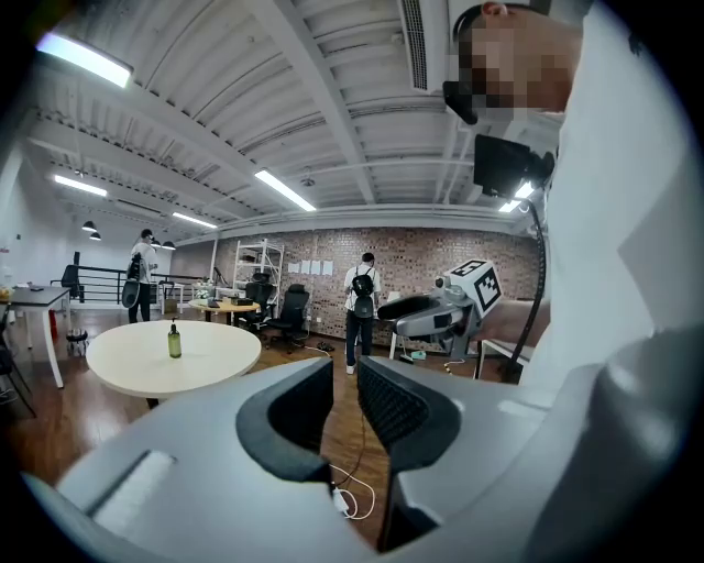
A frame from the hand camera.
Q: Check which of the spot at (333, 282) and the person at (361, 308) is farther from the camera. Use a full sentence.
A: Between the spot at (333, 282) and the person at (361, 308), the object deeper in the scene is the spot at (333, 282).
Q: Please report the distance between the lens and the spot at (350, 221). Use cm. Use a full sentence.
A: The camera's distance to the spot at (350, 221) comes out to 222cm.
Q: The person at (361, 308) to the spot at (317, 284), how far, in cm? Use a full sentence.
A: The vector from the person at (361, 308) to the spot at (317, 284) has a length of 127cm.
